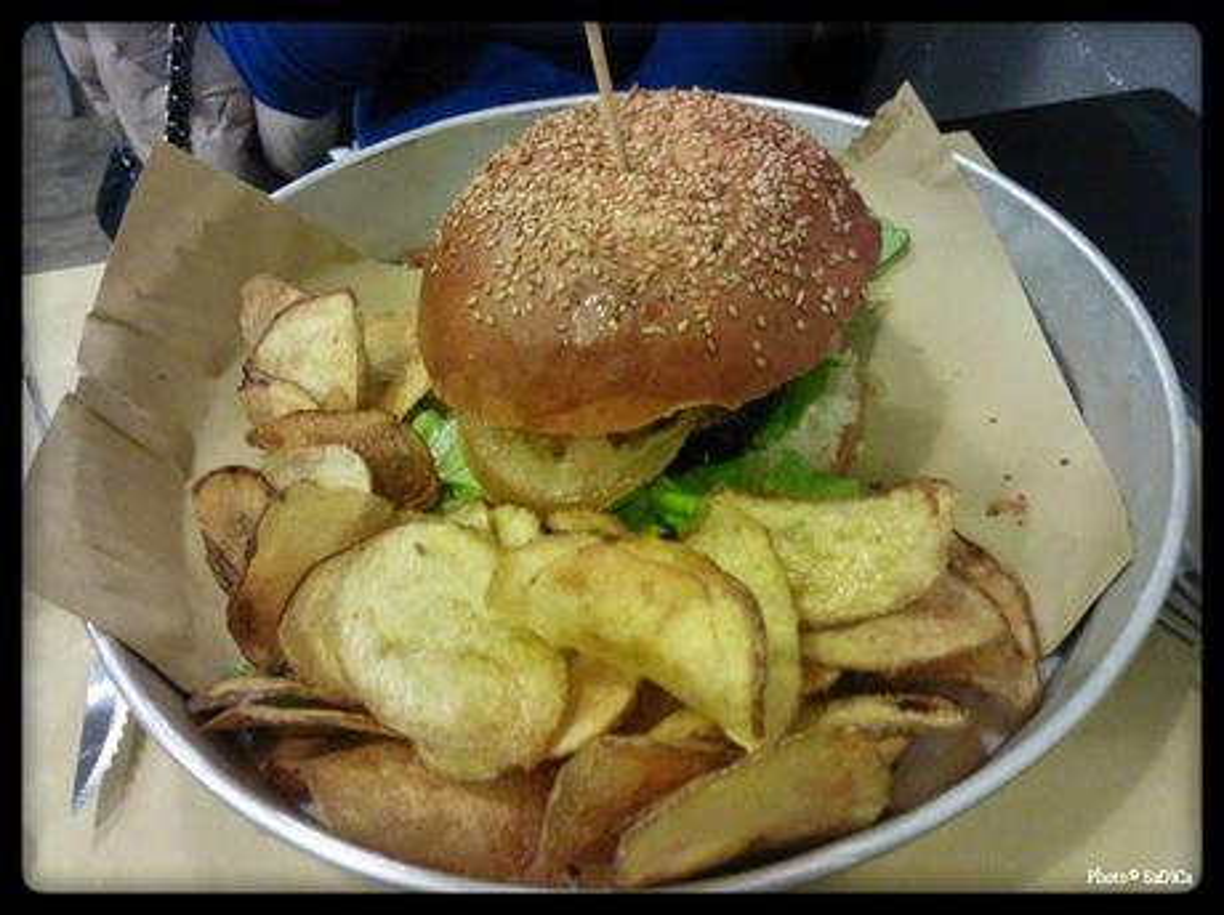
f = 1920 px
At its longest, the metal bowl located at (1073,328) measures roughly 11 in.
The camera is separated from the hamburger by 17 in.
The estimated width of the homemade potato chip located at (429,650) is 2 in.
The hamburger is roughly 5 in across.
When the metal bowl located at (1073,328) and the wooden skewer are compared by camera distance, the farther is the metal bowl.
